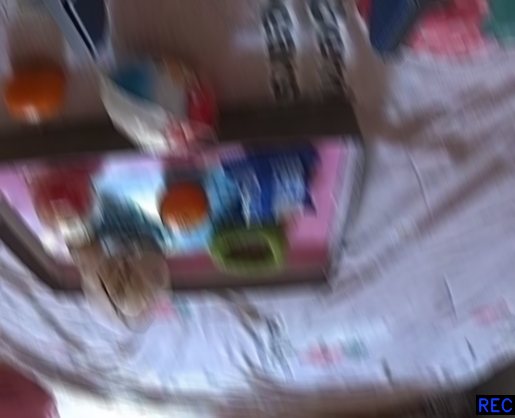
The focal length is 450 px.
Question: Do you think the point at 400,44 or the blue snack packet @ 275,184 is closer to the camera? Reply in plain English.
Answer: The point at 400,44, I think.

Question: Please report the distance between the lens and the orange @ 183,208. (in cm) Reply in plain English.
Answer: Roughly 33.0 cm.

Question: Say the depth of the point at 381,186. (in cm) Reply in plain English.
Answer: It's roughly 36.3 cm from the lens.

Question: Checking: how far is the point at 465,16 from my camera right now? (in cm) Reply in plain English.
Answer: Looks like 22.6 cm.

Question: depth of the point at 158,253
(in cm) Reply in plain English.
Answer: About 41.6 cm.

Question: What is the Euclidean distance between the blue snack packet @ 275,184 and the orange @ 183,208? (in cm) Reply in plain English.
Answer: Straight line: 7.1 cm.

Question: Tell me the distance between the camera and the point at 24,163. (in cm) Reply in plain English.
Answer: Roughly 27.4 cm.

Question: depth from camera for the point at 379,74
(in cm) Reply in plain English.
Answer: Its depth is about 27.1 cm.

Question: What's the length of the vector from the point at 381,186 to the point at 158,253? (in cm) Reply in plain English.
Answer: 21.3 cm

